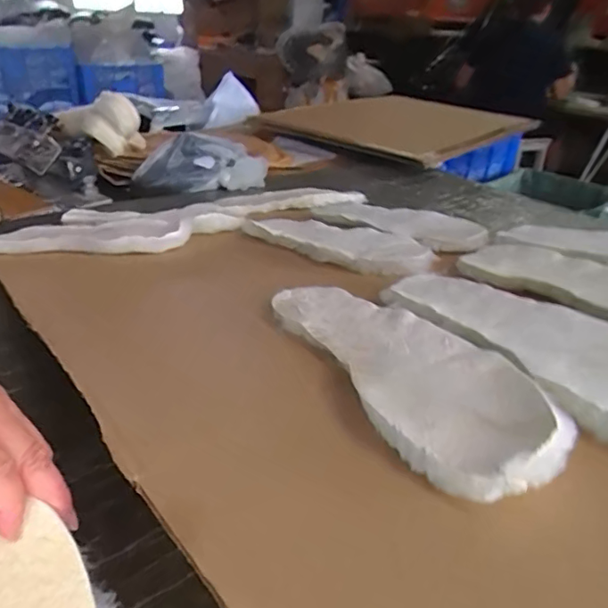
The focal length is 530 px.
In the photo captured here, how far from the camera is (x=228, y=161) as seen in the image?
3.290ft

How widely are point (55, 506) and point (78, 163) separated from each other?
2.498 ft

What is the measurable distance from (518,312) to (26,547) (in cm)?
35.0

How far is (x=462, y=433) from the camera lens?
0.881 feet

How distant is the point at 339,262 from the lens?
577mm

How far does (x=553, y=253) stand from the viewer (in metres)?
0.499

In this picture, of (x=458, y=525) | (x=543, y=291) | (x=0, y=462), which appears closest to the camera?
(x=458, y=525)

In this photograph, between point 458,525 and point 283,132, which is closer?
point 458,525

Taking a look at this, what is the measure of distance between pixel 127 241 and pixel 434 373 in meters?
0.459

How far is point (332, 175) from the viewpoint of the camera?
1273 millimetres

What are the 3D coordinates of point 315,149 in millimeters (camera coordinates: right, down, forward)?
(30, -411, 1409)

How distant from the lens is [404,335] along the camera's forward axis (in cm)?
38.0

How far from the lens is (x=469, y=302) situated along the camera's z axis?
42.5 centimetres

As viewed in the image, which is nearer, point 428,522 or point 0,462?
point 428,522

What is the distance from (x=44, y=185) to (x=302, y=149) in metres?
0.678

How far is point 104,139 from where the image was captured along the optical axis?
0.934 m

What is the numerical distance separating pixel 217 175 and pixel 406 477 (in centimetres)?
82.9

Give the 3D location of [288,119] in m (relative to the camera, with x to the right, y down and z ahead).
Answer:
(-0.045, -0.527, 1.519)

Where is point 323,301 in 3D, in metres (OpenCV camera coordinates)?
(0.016, -0.002, 0.455)

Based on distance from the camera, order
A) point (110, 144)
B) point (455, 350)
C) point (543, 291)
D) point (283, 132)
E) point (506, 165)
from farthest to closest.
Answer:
1. point (506, 165)
2. point (283, 132)
3. point (110, 144)
4. point (543, 291)
5. point (455, 350)

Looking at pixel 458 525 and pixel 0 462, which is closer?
pixel 458 525

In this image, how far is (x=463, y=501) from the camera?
0.248 metres

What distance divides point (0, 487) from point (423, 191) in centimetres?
100.0
